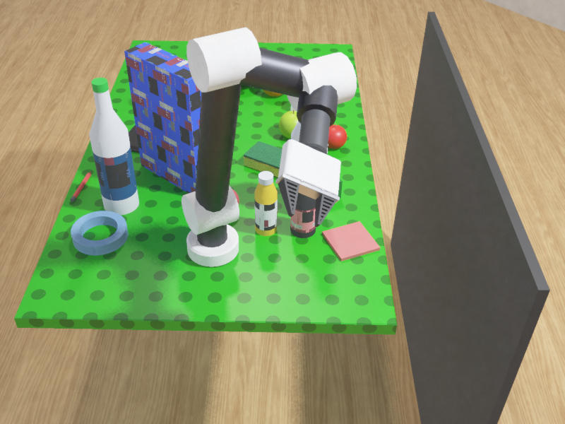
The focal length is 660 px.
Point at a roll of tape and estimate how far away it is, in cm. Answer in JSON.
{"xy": [102, 244], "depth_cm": 131.0}
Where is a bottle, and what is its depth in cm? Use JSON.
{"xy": [304, 218], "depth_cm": 133.4}
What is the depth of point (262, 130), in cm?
168.5
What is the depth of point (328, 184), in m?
0.94
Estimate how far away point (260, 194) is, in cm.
130.9
